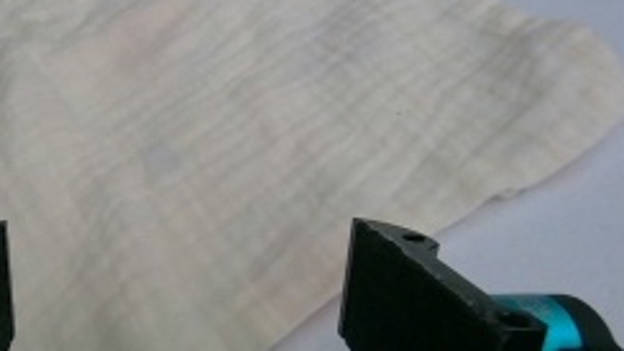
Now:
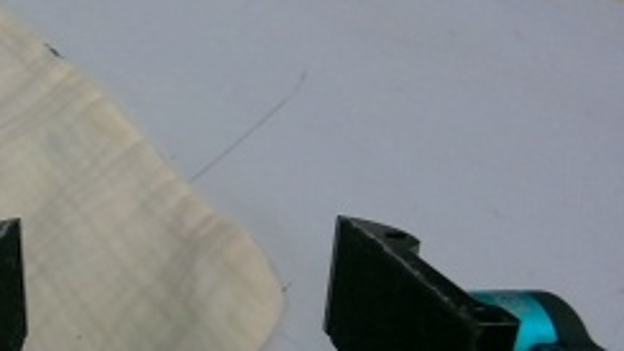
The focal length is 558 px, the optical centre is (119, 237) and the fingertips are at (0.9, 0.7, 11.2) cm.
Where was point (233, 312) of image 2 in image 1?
[587, 89]
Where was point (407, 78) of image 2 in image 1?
out of view
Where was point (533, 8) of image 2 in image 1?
out of view
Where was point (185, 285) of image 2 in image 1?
[522, 68]
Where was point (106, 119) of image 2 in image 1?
out of view
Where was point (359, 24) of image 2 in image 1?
out of view
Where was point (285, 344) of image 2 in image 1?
out of view
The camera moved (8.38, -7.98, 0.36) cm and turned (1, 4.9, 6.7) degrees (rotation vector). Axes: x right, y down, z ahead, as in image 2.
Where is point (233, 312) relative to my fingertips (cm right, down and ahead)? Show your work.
Same point in image 1: (587, 89)
Lens distortion: small
Without the rotation = (587, 89) rotated by (-1, -4.9, -6.7) degrees = (491, 61)
Shift in x = 491 − 233 = 258 px
Pixels from centre = 491 − 119 = 372 px
Depth = (focal length × move right − pixels from centre × move ahead) / shift = (558 × 8.38 − 372 × 0.36) / 258 = (4676.04 − 133.92) / 258 = 4542.12 / 258 = 17.6 cm
Right of the camera = (x − centre x) × depth / focal length = (233 − 119) × 17.6 / 558 = 3.6 cm
Down from the camera = (y − centre y) × depth / focal length = (312 − 237) × 17.6 / 558 = 2.4 cm
From the fingertips = (right, down, depth) − fingertips = (3.6, 2.4, 17.6) − (0.9, 0.7, 11.2) = (2.7, 1.7, 6.4) cm
Is that point where the fingertips would close? no
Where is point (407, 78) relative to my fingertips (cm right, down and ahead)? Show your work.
Same point in image 1: out of view, so can't triangulate
Depth ≈ 22.2 cm
Right of the camera ≈ 11.6 cm
Down from the camera ≈ -6.4 cm
From the fingertips = (right, down, depth) − fingertips = (11.6, -6.4, 22.2) − (0.9, 0.7, 11.2) = (10.7, -7.1, 11.0) cm
Is that point where the fingertips would close? no
